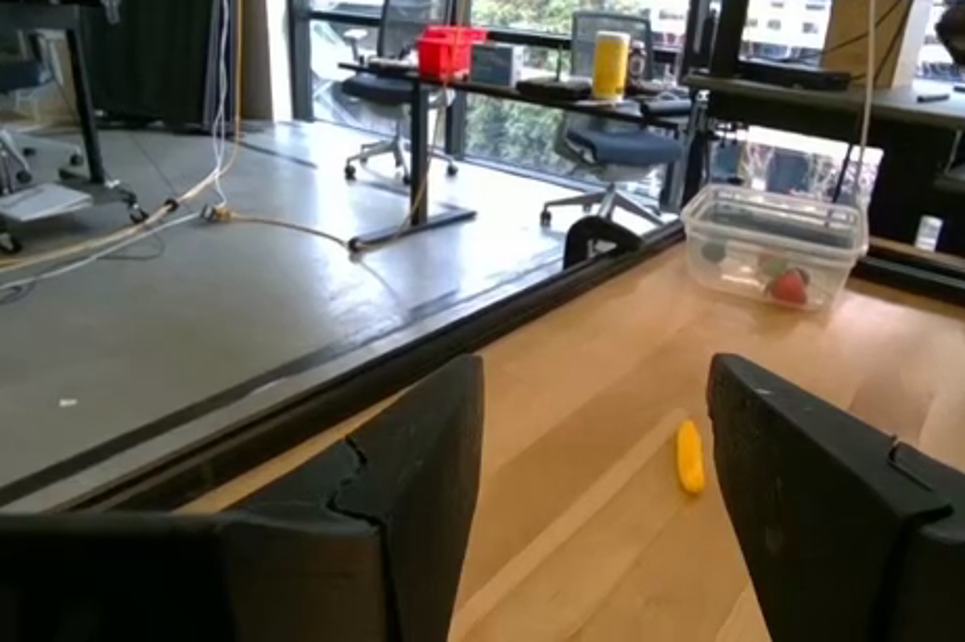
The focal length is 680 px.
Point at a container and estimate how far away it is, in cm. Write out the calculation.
Location: (775, 245)
Opposite edges: (688, 231), (854, 262)
Span in pixels = sqrt((854 - 688)^2 + (262 - 231)^2) = 169 px
Actual span: about 14.6 cm
Depth = focal length * actual span / span in pixels = 680 * 14.6 / 169 = 58.7 cm
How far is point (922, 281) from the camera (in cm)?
69.5
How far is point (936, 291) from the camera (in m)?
0.686
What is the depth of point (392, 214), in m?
3.432
